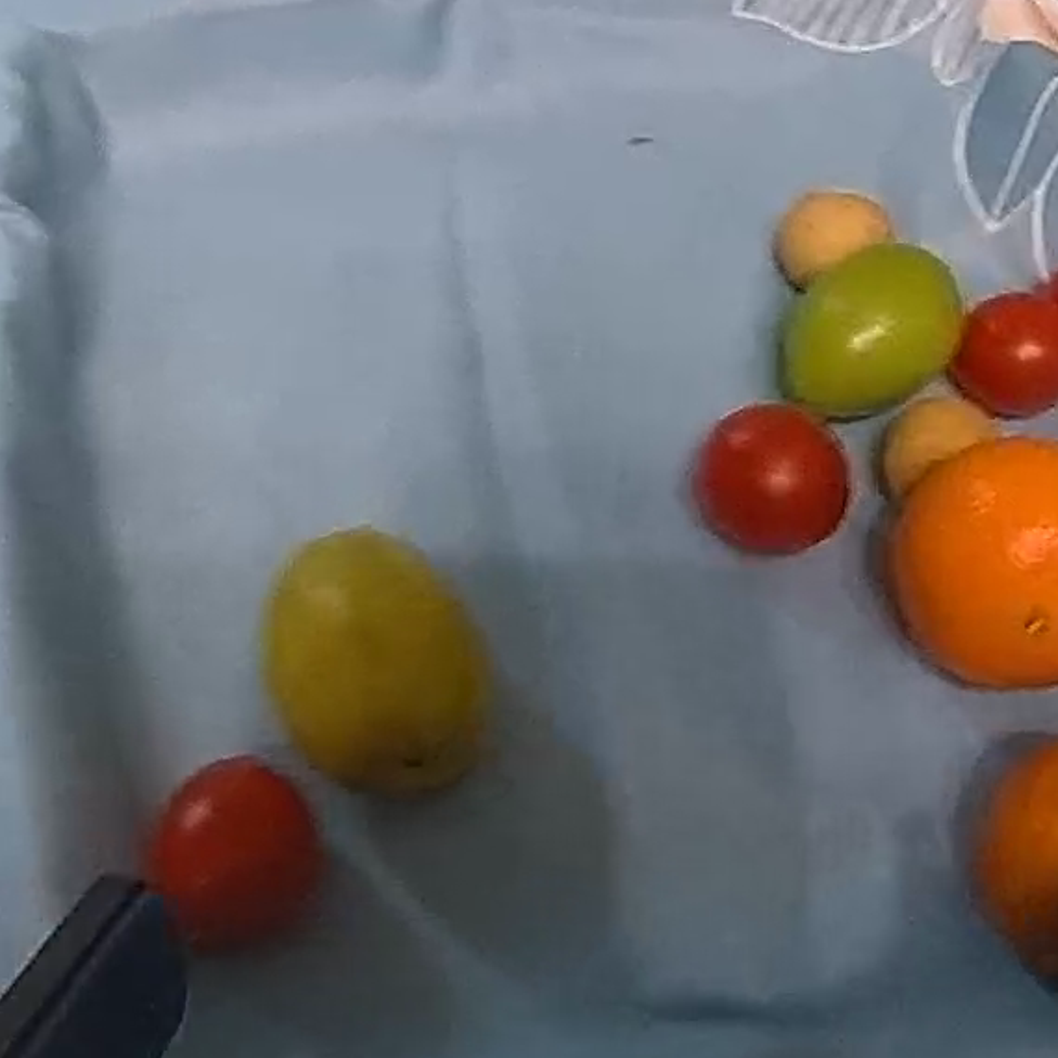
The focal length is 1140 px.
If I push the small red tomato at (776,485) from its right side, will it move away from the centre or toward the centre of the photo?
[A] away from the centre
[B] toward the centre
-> B
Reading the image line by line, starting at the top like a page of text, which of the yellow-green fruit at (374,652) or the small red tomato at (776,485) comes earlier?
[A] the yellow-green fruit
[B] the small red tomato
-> B
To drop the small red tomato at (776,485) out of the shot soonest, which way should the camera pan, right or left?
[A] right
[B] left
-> B
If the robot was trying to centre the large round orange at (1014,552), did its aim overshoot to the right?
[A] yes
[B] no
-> B
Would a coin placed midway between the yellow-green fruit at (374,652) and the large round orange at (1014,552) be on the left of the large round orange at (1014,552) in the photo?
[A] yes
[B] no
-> A
